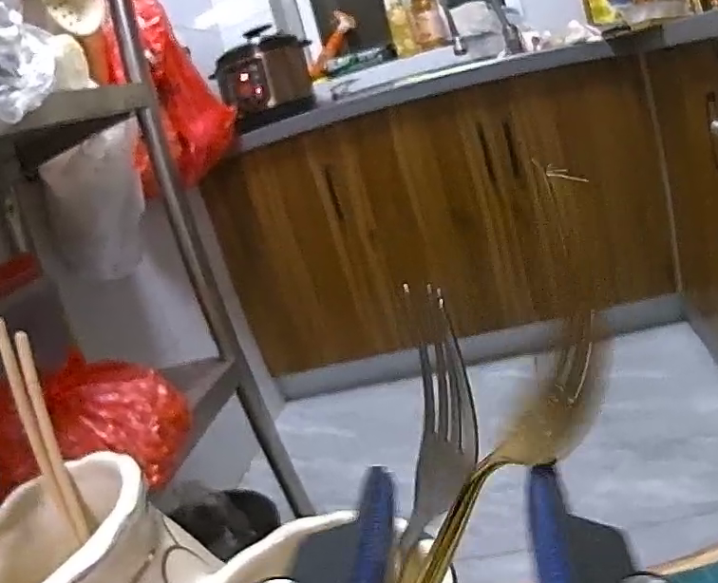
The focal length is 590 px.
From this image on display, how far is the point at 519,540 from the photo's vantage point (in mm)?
947

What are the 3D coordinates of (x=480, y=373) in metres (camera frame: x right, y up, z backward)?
(0.328, -0.223, -1.560)

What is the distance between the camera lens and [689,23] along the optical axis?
0.797 meters

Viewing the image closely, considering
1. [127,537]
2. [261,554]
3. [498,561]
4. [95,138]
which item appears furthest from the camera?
[498,561]

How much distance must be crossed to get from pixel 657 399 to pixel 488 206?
631 millimetres

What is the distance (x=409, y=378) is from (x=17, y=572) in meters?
1.536

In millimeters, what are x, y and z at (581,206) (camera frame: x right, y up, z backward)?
(555, 223, -1396)

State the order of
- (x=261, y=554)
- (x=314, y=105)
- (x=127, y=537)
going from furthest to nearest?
(x=314, y=105) > (x=261, y=554) > (x=127, y=537)

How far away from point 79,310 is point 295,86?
0.909m

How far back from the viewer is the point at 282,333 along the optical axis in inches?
67.29

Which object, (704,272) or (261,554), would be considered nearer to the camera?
(261,554)

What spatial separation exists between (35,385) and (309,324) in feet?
4.874

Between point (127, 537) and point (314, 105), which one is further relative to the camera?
point (314, 105)

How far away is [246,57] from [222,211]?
17.26 inches

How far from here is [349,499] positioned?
4.089 feet

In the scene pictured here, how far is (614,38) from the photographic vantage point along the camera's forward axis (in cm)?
119.4

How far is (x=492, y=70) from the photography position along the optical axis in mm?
1316

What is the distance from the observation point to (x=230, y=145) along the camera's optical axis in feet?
4.859

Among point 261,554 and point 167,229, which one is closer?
point 261,554

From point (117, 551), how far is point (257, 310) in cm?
157.6

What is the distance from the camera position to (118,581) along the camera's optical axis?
0.453ft

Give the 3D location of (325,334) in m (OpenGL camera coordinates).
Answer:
(-0.097, -0.122, -1.679)

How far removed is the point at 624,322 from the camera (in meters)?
1.469
